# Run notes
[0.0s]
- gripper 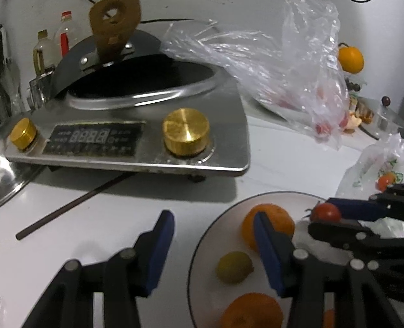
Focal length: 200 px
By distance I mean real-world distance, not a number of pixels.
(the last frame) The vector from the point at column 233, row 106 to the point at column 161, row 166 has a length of 11.4cm.
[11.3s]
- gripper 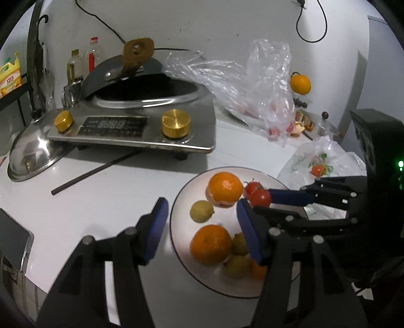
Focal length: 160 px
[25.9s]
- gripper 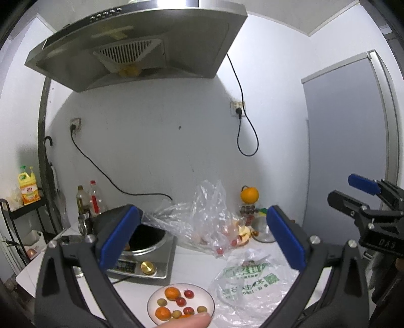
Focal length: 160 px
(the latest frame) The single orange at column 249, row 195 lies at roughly 74.4cm from the camera.
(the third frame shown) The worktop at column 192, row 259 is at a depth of 51.5cm.
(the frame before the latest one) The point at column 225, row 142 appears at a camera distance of 33.7cm.
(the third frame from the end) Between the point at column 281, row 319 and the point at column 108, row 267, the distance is 10.9cm.
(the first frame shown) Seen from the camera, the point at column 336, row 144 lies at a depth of 31.6cm.
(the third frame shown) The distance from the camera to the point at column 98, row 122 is 73.8cm.
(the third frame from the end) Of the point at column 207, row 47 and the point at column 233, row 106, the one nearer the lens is the point at column 233, row 106.
